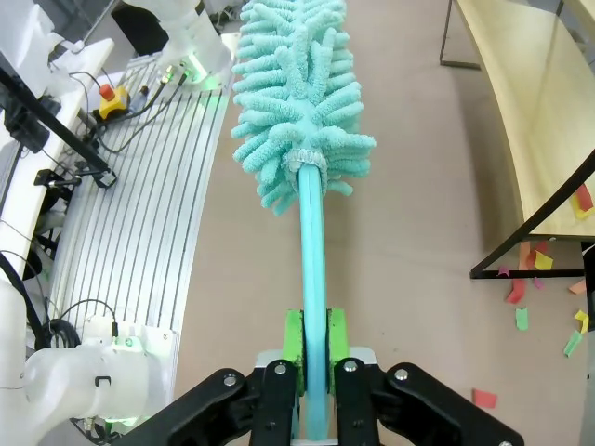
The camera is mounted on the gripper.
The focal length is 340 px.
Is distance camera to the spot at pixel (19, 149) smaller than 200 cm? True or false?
True

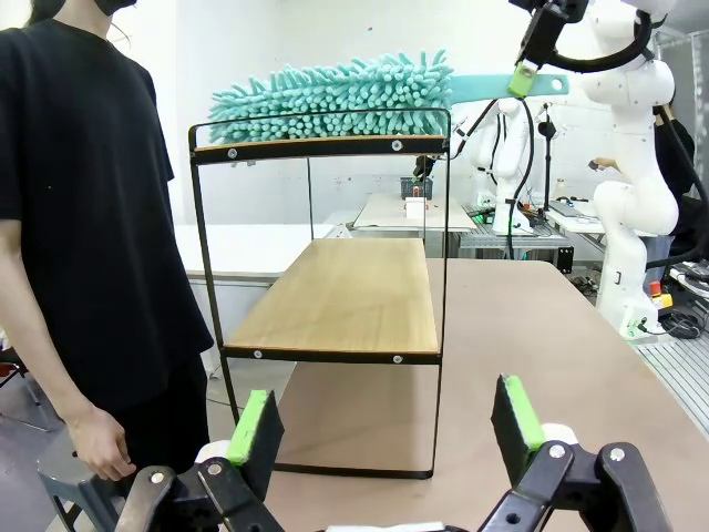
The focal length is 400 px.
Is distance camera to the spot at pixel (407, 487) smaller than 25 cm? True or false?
False

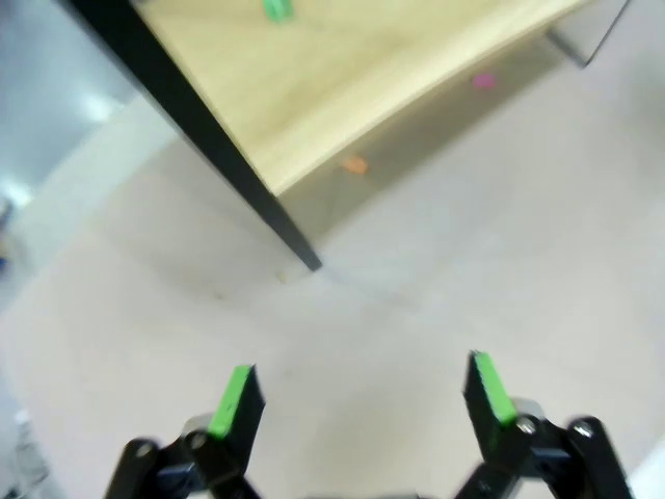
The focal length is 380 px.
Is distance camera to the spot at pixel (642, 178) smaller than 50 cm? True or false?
True

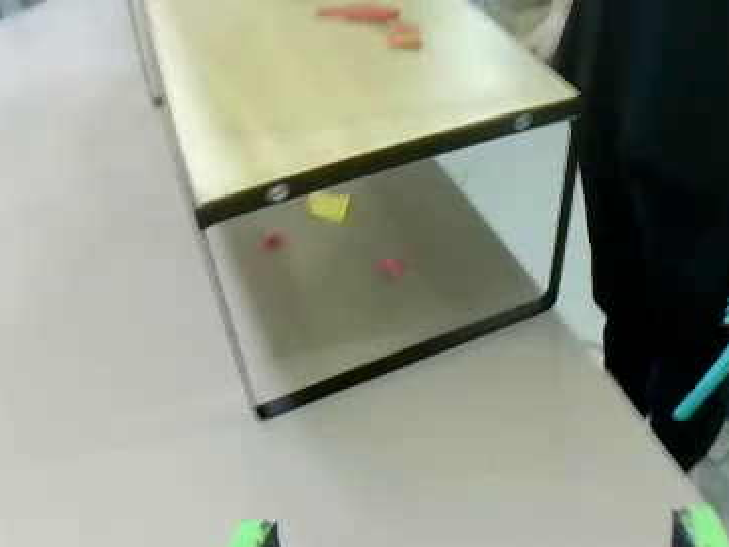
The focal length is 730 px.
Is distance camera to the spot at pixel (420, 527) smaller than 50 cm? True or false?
True

